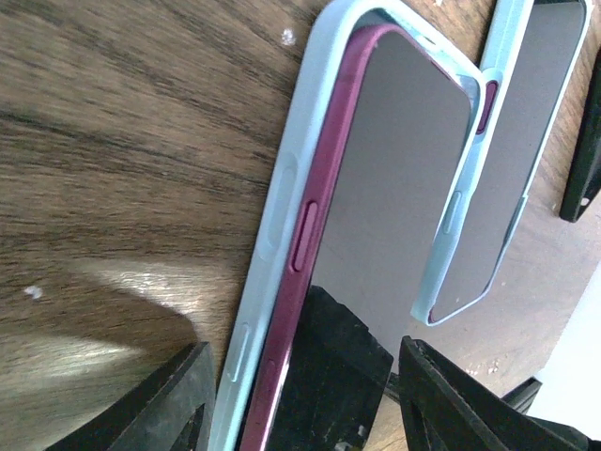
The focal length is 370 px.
> If I poke the phone at column 547, row 55 on its right side, will it slide toward the centre of the photo? Return JSON.
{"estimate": "yes"}
> In the camera image, with column numbers increasing leftward, does the phone at column 547, row 55 have a smaller or larger column number than the gripper? Return JSON.
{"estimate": "smaller"}
